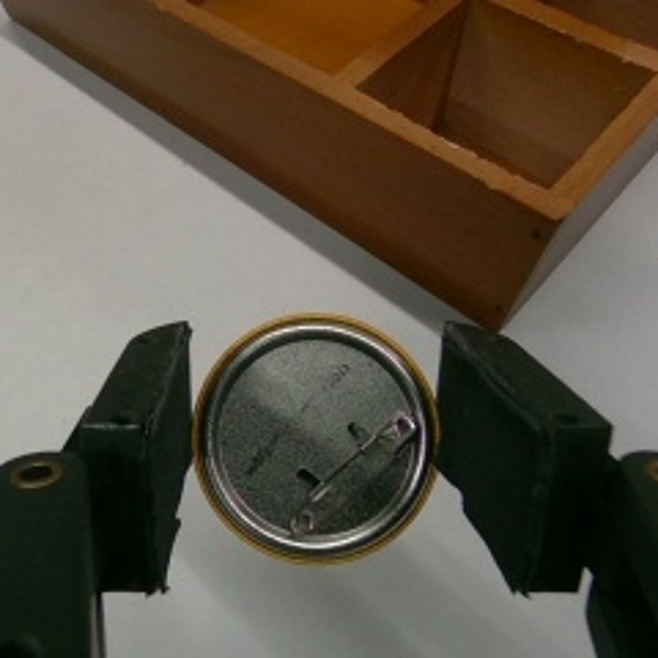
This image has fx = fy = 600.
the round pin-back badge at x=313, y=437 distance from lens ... 91 mm.
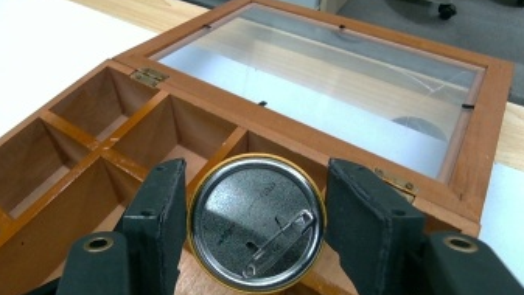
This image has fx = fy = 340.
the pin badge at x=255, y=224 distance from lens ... 94 mm.
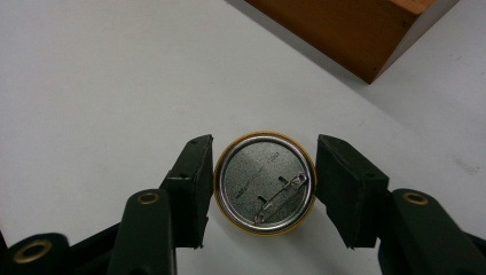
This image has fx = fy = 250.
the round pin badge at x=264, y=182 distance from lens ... 91 mm.
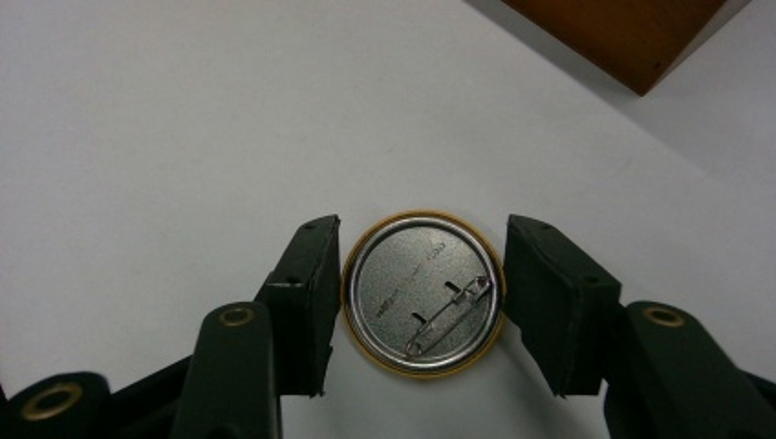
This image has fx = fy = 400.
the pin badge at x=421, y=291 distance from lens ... 91 mm.
